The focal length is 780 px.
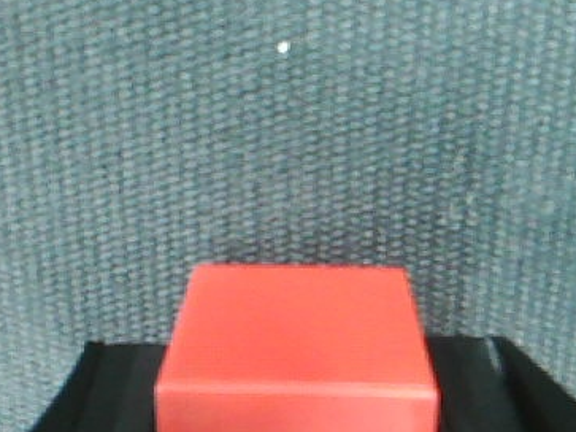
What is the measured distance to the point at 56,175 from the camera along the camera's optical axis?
0.119 m

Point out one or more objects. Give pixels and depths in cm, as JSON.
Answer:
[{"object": "magnetic block", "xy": [295, 415], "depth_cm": 9.1}]

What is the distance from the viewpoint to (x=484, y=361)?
0.104 meters

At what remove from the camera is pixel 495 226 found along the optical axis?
0.120 metres

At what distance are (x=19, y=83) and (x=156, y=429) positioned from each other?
0.178 feet

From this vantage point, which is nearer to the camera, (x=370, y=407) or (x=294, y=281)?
(x=370, y=407)

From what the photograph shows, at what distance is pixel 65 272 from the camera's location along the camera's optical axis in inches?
4.93

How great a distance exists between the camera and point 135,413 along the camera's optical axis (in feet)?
0.300

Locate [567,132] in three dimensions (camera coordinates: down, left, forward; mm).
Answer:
(-12, -40, 114)

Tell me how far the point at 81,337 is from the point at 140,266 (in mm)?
17

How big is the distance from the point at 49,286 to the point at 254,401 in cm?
5.0

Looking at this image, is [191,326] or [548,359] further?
[548,359]

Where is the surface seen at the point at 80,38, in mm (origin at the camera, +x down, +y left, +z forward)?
(-25, 30, 111)

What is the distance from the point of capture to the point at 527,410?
9.3 cm

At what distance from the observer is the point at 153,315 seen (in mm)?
128

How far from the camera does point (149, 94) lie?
0.373 ft
